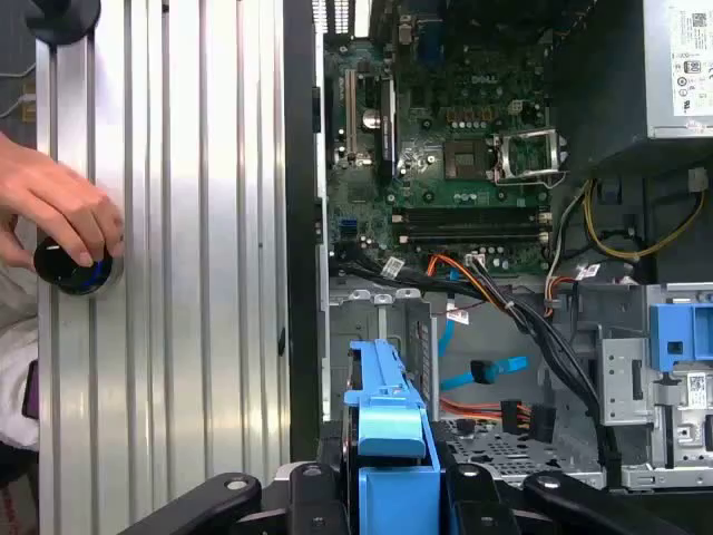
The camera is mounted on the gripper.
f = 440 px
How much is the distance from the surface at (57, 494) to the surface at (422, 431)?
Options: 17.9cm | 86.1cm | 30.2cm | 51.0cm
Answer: 51.0cm
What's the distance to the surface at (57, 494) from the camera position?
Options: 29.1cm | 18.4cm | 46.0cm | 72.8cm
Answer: 46.0cm
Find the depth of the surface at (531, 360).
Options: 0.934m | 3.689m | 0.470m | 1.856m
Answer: 0.470m
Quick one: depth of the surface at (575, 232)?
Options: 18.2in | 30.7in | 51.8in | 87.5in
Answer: 18.2in
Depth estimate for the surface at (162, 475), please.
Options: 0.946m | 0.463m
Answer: 0.463m
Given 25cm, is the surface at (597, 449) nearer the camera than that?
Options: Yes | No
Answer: No
